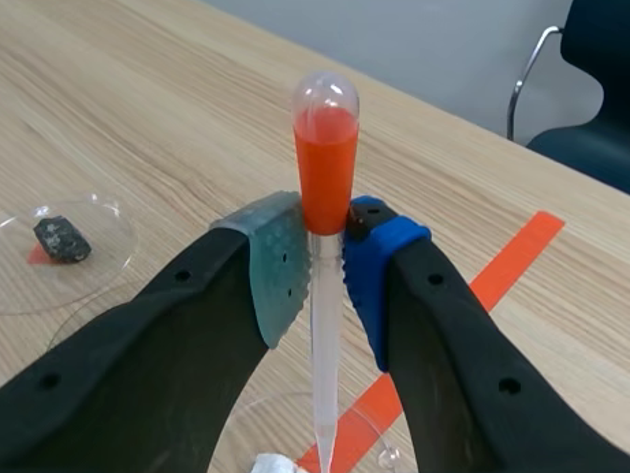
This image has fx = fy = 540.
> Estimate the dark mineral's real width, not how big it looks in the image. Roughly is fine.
21 mm
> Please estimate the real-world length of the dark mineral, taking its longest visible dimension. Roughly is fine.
30 mm
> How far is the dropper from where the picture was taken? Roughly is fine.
80 mm
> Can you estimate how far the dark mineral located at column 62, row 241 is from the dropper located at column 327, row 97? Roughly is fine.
283 mm
